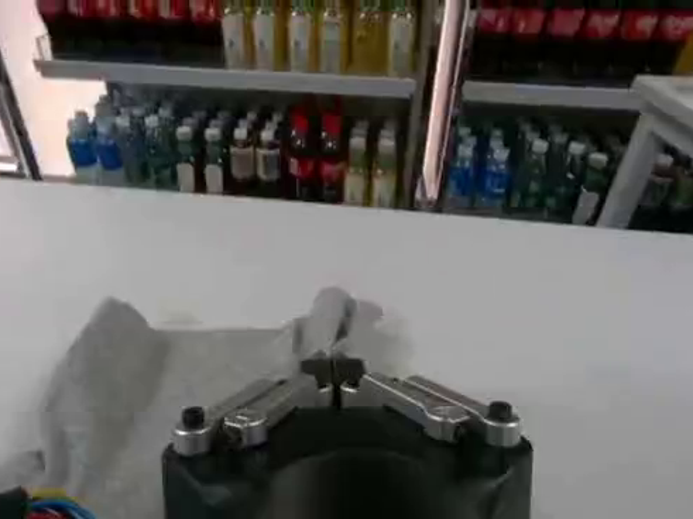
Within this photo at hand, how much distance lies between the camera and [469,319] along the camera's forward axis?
0.273m

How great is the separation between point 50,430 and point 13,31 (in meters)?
2.037

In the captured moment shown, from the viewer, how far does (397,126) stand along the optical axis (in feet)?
3.989

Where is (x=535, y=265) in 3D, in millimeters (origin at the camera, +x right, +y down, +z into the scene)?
(127, 4, 323)

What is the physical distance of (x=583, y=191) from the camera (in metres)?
1.124

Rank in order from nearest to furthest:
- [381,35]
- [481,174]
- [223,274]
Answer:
[223,274]
[381,35]
[481,174]

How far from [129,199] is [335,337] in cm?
22.7

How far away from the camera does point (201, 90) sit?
128.5cm

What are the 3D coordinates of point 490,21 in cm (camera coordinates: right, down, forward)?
(29.1, -48.2, 96.7)

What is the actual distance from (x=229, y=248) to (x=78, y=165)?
3.661 ft

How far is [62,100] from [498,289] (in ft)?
6.633

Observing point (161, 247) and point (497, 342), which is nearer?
point (497, 342)

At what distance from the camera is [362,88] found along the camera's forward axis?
3.376 ft

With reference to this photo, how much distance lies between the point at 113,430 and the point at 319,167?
39.29 inches

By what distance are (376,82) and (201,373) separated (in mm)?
914

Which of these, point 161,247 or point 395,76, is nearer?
point 161,247

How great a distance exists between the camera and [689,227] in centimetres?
116.0

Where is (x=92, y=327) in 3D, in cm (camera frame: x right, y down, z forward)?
(-13.4, 3.6, 23.8)

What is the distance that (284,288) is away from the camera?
11.28 inches

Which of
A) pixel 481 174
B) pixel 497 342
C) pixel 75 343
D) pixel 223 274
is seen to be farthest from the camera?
pixel 481 174

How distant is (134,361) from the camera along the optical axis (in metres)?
0.227

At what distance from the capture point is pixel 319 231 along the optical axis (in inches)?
13.48

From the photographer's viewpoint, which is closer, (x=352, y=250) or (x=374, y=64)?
(x=352, y=250)
